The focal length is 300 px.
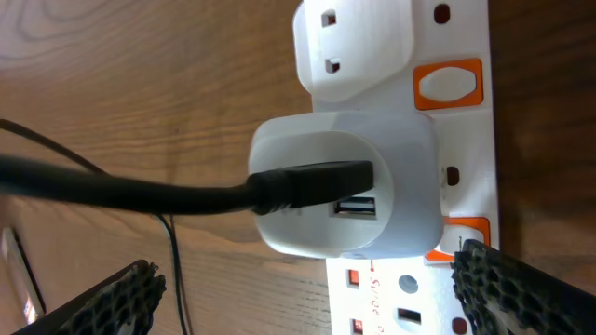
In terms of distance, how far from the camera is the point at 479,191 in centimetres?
10.1

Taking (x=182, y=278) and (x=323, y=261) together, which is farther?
(x=182, y=278)

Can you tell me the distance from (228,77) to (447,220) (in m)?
0.145

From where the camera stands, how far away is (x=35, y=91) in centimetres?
37.3

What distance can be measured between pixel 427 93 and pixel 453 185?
0.107 feet

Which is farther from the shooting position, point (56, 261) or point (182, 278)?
point (56, 261)

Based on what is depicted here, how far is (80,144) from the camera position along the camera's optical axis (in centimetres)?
31.8

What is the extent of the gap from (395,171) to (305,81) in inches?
2.42

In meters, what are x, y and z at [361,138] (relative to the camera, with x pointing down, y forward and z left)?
(-0.008, 0.084, -0.018)

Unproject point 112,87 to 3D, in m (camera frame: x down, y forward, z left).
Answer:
(-0.069, 0.267, 0.163)

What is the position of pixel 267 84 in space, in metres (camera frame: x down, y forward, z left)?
(-0.046, 0.170, 0.015)

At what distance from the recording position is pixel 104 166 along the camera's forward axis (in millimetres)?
292

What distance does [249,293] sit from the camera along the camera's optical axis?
0.645ft

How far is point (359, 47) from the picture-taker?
0.111m

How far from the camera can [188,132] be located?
8.42 inches

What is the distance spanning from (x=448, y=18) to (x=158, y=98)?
0.203 meters

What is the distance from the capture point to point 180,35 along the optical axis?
0.681 feet

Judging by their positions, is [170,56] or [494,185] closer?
[494,185]

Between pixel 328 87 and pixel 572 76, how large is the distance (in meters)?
0.081

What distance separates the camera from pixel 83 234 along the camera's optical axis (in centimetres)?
33.9

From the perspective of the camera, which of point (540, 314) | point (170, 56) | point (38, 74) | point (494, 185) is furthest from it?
point (38, 74)

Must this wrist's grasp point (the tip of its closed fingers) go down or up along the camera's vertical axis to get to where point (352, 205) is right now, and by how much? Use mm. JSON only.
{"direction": "up", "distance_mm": 23}

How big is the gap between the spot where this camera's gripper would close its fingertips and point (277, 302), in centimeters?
10.1

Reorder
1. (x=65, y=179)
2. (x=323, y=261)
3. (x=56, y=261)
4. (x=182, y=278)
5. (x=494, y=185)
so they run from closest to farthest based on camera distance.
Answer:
(x=65, y=179) < (x=494, y=185) < (x=323, y=261) < (x=182, y=278) < (x=56, y=261)

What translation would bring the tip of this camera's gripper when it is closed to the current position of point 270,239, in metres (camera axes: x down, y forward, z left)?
(-0.009, 0.013, 0.009)

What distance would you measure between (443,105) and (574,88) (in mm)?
43

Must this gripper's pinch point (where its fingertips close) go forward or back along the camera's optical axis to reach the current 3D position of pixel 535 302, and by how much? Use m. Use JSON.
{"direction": "back", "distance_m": 0.030}
